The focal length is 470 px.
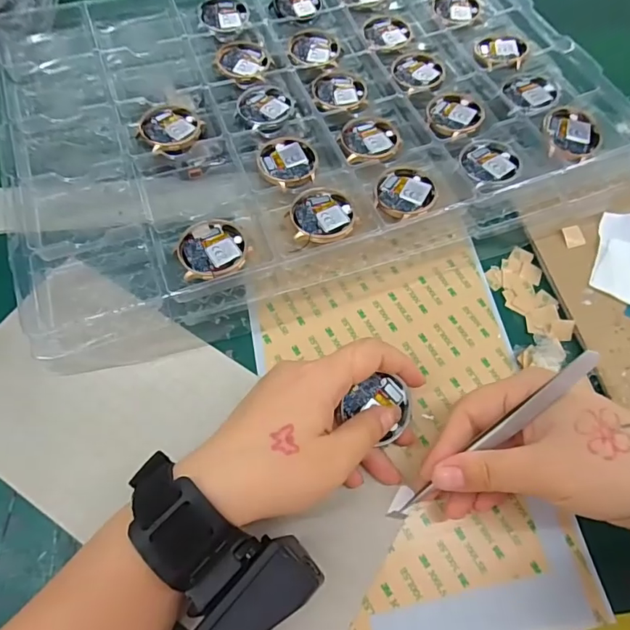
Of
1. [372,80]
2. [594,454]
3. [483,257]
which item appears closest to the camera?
[594,454]

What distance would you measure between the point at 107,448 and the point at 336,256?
191 millimetres

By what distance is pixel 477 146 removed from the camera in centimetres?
35.3

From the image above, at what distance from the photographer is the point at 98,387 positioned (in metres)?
0.29

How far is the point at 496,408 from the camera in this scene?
24.7 cm

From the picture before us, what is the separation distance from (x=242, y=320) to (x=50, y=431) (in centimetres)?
13.4

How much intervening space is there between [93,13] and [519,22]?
37.0 cm

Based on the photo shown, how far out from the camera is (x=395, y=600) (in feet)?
0.83

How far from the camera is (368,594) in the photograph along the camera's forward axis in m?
0.25

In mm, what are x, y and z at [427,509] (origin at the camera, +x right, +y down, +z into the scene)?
(66, 113, 275)

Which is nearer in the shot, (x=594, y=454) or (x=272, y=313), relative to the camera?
(x=594, y=454)

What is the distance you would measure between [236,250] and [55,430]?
0.509 ft

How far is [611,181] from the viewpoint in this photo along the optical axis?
0.36m

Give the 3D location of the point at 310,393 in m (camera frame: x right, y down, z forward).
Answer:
(-0.002, 0.038, 0.228)

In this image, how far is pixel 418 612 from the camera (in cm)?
25.2

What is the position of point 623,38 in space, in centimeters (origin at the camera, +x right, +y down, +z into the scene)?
(32.2, -28.9, 49.1)

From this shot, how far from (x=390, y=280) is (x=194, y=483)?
0.19 meters

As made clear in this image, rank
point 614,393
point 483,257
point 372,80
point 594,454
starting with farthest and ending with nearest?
point 372,80 → point 483,257 → point 614,393 → point 594,454

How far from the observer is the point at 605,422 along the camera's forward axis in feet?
0.72

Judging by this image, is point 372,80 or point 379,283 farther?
point 372,80

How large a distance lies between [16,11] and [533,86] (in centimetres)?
44.0

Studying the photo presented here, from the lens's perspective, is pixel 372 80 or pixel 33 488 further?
pixel 372 80

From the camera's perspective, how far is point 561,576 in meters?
0.26
